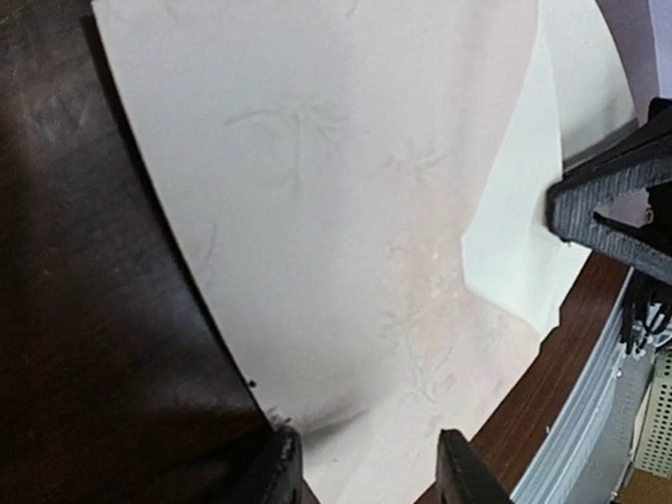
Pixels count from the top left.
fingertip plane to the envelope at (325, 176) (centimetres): 2.7
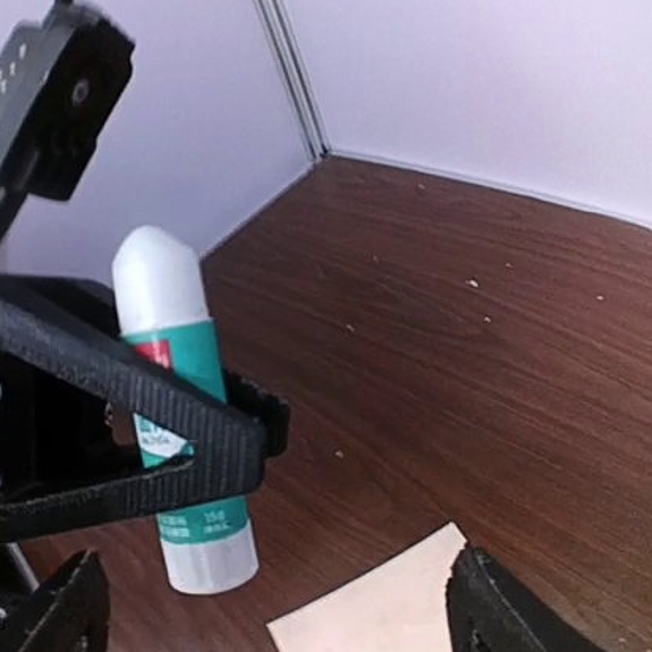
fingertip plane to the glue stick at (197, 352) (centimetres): 4.1
